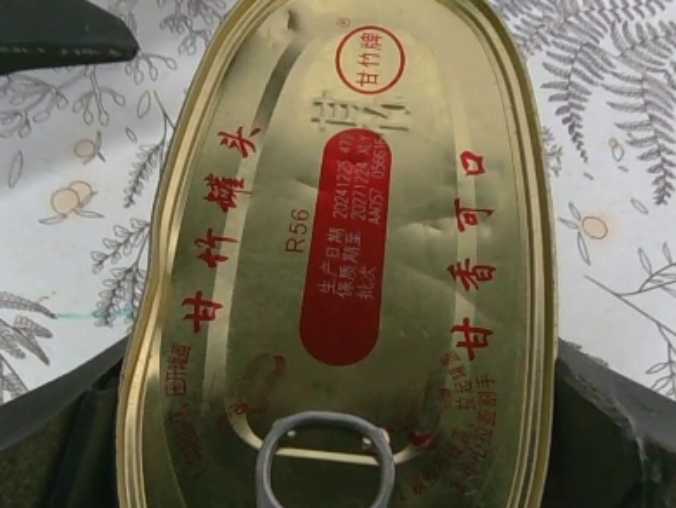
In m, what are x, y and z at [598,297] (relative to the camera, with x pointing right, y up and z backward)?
(0.082, -0.014, -0.212)

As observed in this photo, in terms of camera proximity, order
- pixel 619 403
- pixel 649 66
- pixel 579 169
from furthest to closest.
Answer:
pixel 649 66 → pixel 579 169 → pixel 619 403

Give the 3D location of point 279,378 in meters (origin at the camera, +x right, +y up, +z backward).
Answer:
(-0.010, -0.020, -0.112)

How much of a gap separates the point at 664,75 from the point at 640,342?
109 mm

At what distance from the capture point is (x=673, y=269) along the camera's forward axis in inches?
8.54

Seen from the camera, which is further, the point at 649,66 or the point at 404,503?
the point at 649,66

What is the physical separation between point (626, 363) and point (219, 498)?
146 millimetres

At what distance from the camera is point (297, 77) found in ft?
0.459

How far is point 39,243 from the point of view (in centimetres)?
21.1

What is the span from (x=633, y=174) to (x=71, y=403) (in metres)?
0.202

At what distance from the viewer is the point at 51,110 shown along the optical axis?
0.232m

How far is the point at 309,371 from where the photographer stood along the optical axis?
0.113m

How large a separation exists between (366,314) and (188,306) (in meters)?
0.030

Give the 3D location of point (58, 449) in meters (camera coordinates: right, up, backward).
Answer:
(-0.035, -0.024, -0.085)

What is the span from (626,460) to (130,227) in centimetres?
16.9

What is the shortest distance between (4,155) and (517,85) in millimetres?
170

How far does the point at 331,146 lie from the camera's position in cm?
13.3

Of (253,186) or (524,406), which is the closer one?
(524,406)

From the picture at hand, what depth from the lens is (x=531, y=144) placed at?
0.431ft

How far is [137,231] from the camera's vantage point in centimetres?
21.4

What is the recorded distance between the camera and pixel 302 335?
116 millimetres

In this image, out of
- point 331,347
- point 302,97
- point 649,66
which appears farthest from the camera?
point 649,66

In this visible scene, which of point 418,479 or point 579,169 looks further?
point 579,169
